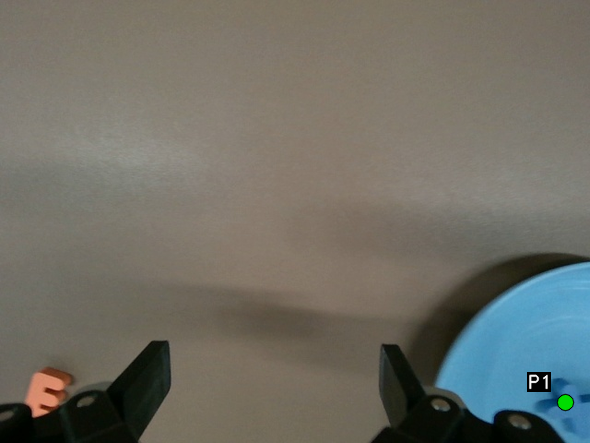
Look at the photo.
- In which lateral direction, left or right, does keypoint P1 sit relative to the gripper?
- right
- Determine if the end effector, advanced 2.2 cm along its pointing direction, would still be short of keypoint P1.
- yes
